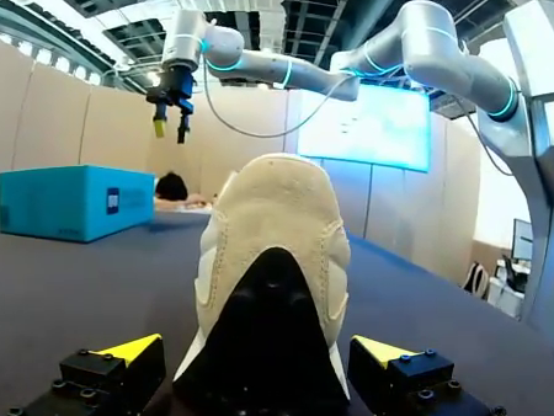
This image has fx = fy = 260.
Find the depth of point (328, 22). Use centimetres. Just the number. 407.7
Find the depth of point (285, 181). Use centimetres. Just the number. 9.8
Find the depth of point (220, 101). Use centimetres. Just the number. 228.6
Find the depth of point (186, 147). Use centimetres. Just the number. 242.7
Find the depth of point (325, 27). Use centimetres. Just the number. 424.7
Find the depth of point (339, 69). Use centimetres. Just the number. 73.6
